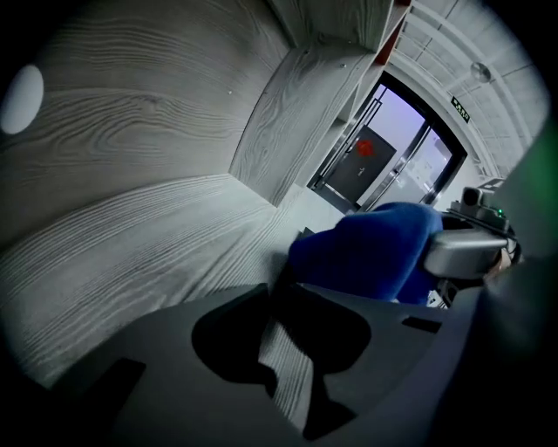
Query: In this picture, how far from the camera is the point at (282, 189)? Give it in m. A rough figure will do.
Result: Looks like 0.23 m.
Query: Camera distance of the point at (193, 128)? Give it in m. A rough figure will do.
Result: 0.13 m or so.
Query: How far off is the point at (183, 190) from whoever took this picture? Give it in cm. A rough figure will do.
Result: Close to 16 cm.
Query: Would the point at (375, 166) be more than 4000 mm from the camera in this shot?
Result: no
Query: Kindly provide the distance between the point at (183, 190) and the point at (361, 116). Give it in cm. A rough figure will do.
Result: About 258 cm.
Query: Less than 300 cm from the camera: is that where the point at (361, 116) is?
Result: yes
